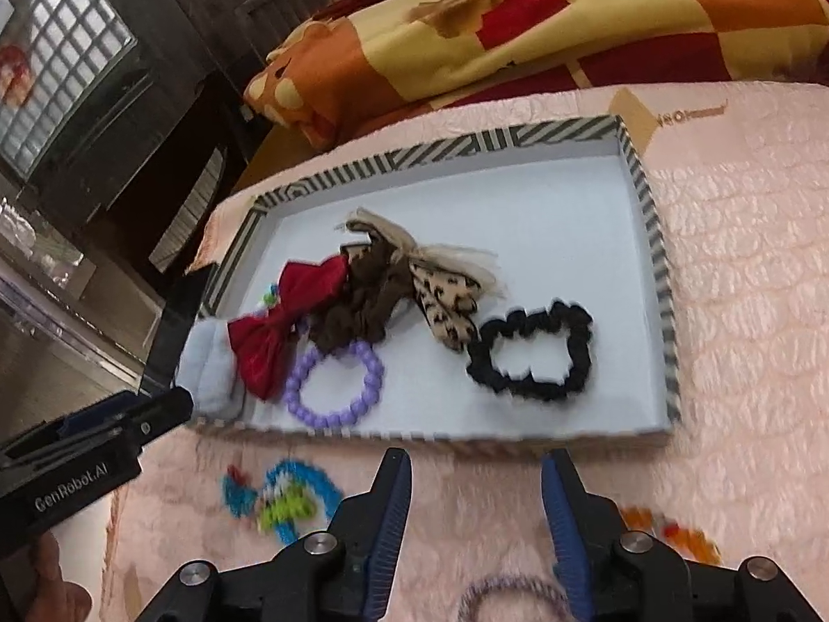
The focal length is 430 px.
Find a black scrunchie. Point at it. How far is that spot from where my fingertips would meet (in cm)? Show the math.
Where the fingertips would meet: pixel (473, 469), depth ≈ 12.9 cm
Black scrunchie: pixel (575, 319), depth ≈ 21.8 cm
Forward = object depth - fingertip depth = 21.8 - 12.9 = 8.9 cm
Right of the fingertips ≈ 5.4 cm
Down from the fingertips ≈ -5.3 cm
Total distance = sqrt(forward^2 + right^2 + down^2) = sqrt(8.9^2 + 5.4^2 + (-5.3)^2) = 11.7 cm
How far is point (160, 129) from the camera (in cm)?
61.8
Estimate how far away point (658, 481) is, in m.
0.18
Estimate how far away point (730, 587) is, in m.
0.06
